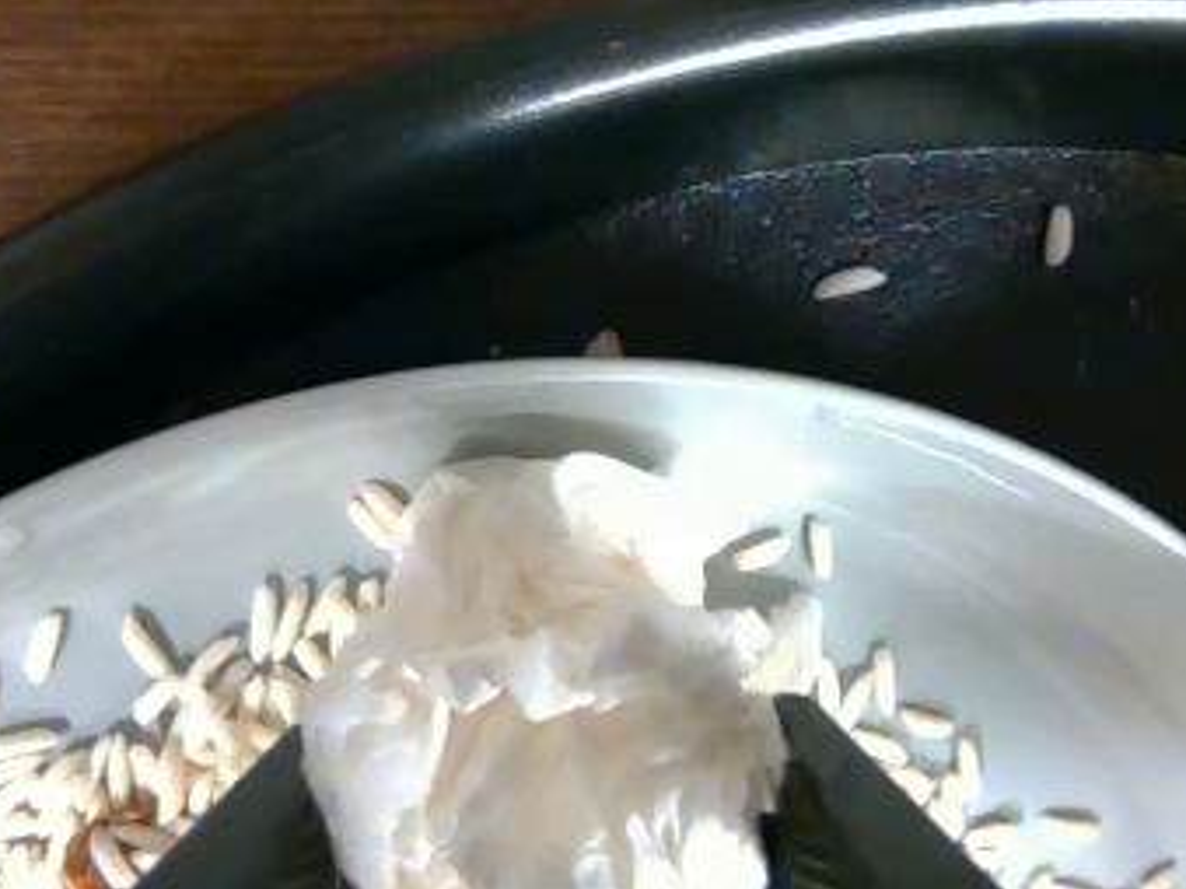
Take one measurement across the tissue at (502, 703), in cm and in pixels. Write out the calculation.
Physical span: about 3.5 cm
Edges: (323, 672), (785, 753)
Span in pixels = sqrt((785 - 323)^2 + (753 - 672)^2) = 469 px
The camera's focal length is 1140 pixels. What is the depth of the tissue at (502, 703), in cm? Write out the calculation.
Distance = focal length * physical span / span in pixels = 1140 * 3.5 / 469 = 8.5 cm
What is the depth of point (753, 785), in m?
0.08
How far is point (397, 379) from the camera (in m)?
0.09
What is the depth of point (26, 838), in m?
0.10
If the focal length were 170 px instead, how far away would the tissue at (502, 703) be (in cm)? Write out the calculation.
Distance = focal length * physical span / span in pixels = 170 * 3.5 / 469 = 1.3 cm
